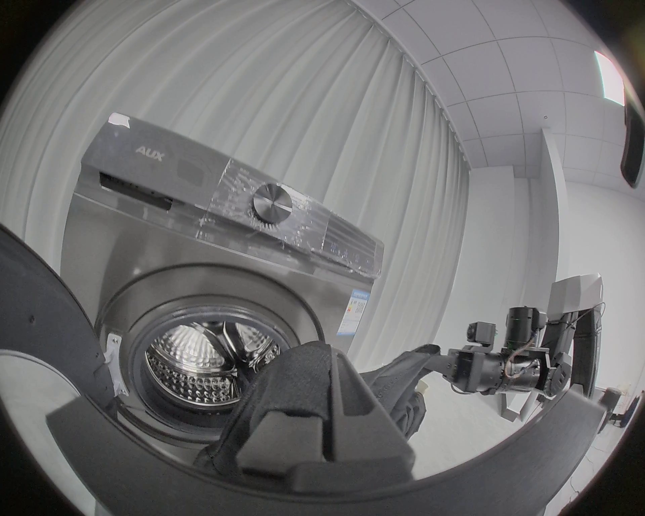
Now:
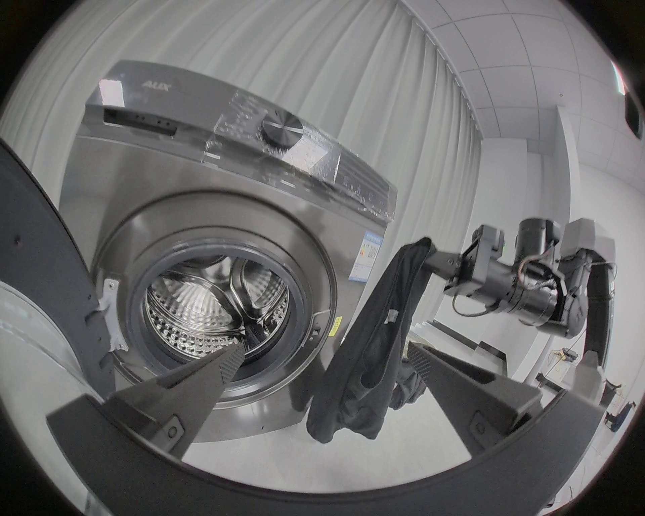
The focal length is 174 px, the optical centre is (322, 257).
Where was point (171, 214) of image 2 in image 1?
[170, 284]
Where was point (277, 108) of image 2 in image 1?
[268, 180]
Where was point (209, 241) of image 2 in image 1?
[206, 309]
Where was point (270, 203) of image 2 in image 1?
[261, 274]
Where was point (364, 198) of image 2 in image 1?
[351, 261]
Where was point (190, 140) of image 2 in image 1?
[185, 215]
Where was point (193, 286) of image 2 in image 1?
[186, 329]
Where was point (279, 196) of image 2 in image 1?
[270, 267]
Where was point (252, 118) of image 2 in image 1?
[243, 193]
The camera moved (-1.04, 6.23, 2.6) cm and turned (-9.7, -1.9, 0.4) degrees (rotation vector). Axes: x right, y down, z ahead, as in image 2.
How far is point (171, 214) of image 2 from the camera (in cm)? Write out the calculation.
Same point in image 1: (170, 284)
Lens distortion: too large to triangulate
Estimated depth ~ 18.3 cm
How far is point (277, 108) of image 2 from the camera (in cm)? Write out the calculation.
Same point in image 1: (268, 180)
Lens distortion: too large to triangulate
Estimated depth ~ 20.3 cm
